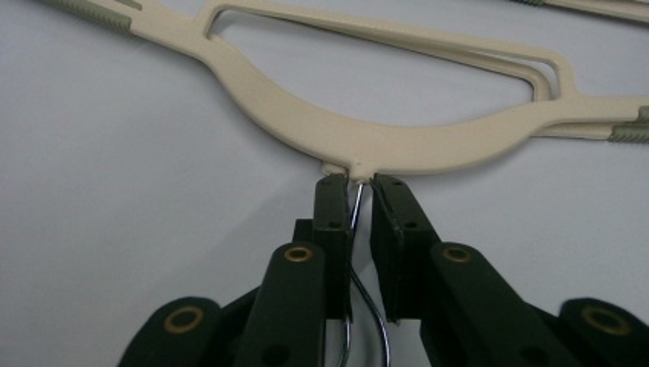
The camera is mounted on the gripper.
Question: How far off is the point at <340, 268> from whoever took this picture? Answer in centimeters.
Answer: 7.2 centimeters.

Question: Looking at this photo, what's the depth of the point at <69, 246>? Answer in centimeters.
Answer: 10.3 centimeters.

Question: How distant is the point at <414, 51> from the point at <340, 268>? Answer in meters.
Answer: 0.113 meters.

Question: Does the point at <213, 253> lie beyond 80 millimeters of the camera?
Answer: Yes.

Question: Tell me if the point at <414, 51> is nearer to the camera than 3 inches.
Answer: No.

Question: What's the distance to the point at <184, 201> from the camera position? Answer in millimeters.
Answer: 111 millimeters.

